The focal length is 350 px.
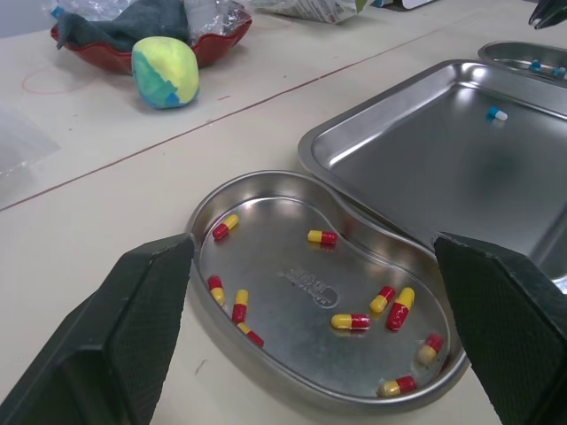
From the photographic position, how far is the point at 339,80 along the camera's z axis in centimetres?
41.7

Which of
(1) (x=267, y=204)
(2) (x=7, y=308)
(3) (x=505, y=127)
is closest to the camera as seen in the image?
(2) (x=7, y=308)

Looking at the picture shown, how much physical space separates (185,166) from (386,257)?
0.177 meters

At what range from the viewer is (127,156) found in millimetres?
303

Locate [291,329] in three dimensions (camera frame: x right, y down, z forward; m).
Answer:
(0.003, 0.064, 0.193)

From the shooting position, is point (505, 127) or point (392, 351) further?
point (505, 127)

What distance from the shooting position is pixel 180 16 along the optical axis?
39.8 cm

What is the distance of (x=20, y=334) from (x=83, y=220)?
86 millimetres

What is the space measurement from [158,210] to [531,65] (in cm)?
49.6

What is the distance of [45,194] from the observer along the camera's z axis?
26.7cm

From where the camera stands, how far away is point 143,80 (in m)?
0.331

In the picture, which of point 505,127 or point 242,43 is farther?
point 242,43

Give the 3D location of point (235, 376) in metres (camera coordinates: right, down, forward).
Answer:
(-0.025, 0.079, 0.170)

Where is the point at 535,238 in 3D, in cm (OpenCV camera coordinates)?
(17.3, 1.6, 23.9)

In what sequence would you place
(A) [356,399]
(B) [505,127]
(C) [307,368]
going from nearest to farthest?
1. (A) [356,399]
2. (C) [307,368]
3. (B) [505,127]

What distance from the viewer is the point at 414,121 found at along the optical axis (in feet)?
1.157

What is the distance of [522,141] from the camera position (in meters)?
0.329

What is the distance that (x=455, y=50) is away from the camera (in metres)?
0.493

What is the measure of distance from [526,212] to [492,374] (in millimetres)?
231

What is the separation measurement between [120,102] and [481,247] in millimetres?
390

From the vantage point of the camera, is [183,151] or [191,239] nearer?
[191,239]

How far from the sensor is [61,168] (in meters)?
0.290

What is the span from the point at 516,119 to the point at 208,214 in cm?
33.2
